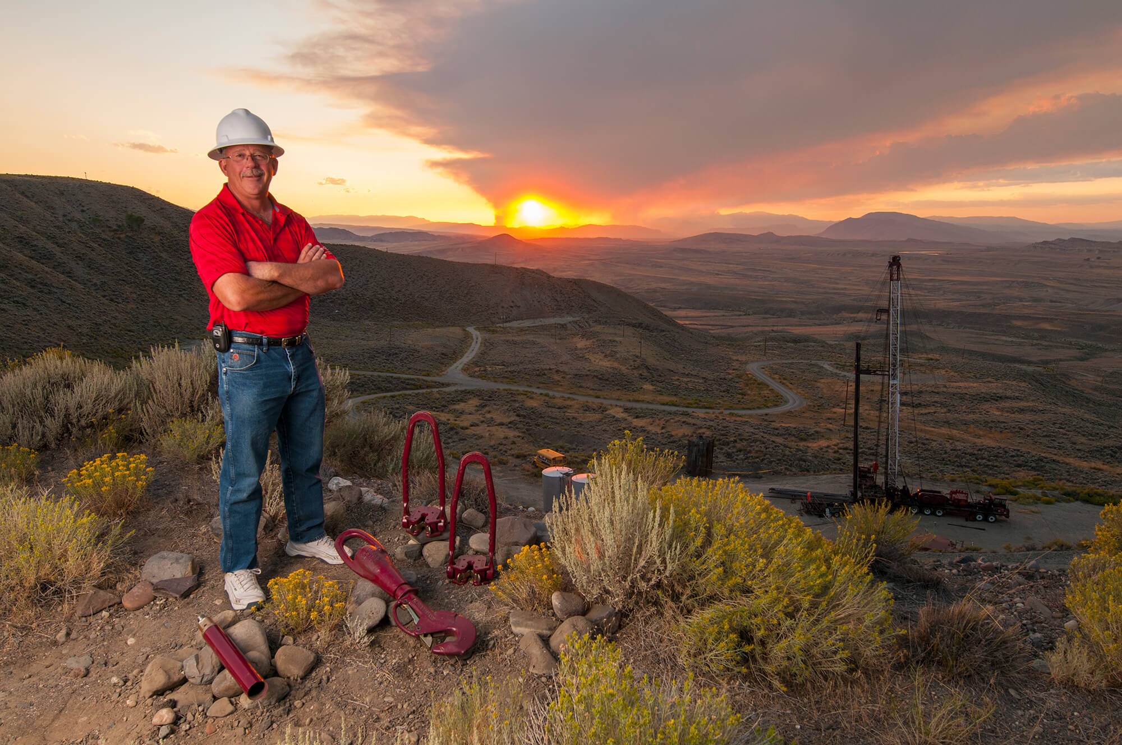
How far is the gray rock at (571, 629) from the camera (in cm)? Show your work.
Edges: (550, 647), (592, 623)
Real size ≈ 26.3 cm
Size in pixels = sqrt((592 - 550)^2 + (647 - 623)^2) = 48 px
Focal length ≈ 590 px
Distance from the camera = focal length * real size / size in pixels = 590 * 26.3 / 48 = 323.3 cm
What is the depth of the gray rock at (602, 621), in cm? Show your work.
Edges: (592, 606), (618, 630)
Real size ≈ 19.6 cm
Size in pixels = sqrt((618 - 592)^2 + (630 - 606)^2) = 35 px
Distance from the camera = focal length * real size / size in pixels = 590 * 19.6 / 35 = 330.4 cm
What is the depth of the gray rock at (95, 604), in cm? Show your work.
Edges: (76, 615), (119, 596)
Real size ≈ 27.4 cm
Size in pixels = sqrt((119 - 76)^2 + (615 - 596)^2) = 47 px
Distance from the camera = focal length * real size / size in pixels = 590 * 27.4 / 47 = 344.0 cm
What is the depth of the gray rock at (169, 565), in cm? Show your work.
Edges: (141, 572), (196, 561)
Real size ≈ 35.0 cm
Size in pixels = sqrt((196 - 141)^2 + (572 - 561)^2) = 56 px
Distance from the camera = focal length * real size / size in pixels = 590 * 35.0 / 56 = 368.8 cm
